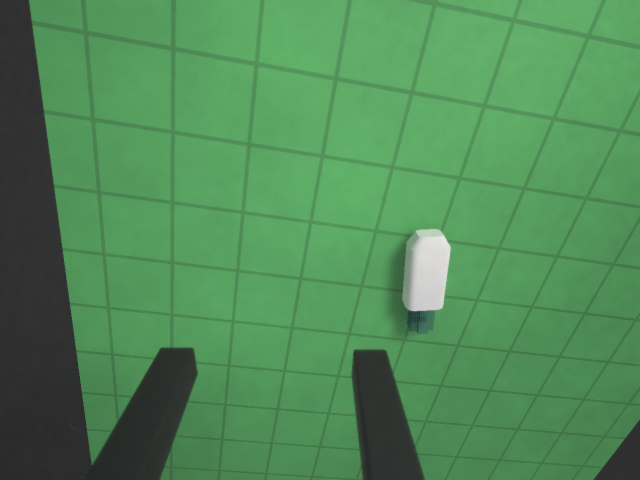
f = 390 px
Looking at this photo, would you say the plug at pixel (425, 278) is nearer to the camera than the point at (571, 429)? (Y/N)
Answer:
Y
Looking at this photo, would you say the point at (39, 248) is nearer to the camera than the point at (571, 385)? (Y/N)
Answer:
Y
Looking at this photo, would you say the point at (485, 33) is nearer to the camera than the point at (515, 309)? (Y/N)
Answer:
Y
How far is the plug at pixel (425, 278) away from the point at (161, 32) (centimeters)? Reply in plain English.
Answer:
Estimated: 14.6 centimeters.
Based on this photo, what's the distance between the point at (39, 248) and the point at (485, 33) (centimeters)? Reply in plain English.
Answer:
I'd say 21.0 centimeters.
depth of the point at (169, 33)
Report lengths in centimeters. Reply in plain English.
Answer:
About 14.2 centimeters from the camera.
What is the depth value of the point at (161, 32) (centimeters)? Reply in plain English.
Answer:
14.2 centimeters from the camera.
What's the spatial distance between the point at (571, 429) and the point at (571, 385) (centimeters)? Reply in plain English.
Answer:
Straight line: 4.1 centimeters.
